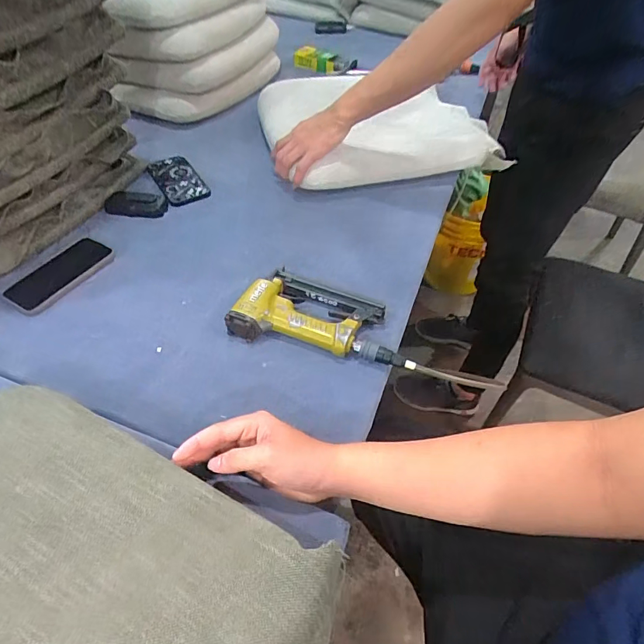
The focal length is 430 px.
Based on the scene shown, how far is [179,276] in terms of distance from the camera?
2.313ft

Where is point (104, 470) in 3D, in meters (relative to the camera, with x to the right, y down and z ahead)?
(-0.210, 0.143, 0.417)

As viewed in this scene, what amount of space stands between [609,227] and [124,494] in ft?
7.36

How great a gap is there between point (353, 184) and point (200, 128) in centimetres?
47.7

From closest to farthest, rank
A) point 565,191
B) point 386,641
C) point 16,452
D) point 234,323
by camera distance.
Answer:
point 16,452
point 234,323
point 565,191
point 386,641

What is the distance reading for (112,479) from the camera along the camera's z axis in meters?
0.41

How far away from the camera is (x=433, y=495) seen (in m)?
0.41

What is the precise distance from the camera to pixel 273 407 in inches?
21.47

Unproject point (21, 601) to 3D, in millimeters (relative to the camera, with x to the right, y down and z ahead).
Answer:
(-236, 219, 339)

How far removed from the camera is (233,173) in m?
0.97

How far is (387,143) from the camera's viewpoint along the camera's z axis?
85.2 cm

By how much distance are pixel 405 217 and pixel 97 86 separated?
0.59 metres

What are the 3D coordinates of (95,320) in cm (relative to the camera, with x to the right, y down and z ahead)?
(-33.1, -0.2, 63.0)

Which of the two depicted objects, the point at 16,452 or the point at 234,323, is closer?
the point at 16,452

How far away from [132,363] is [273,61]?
3.507 feet

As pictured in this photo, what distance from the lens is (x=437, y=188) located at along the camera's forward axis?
89.2 centimetres

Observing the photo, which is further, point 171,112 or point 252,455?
point 171,112

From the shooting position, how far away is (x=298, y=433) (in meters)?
0.45

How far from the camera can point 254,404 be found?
550mm

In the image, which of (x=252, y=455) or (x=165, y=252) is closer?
(x=252, y=455)

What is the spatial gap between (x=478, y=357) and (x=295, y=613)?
1455 mm

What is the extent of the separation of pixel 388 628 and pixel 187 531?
92.5cm

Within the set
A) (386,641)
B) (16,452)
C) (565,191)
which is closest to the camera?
(16,452)
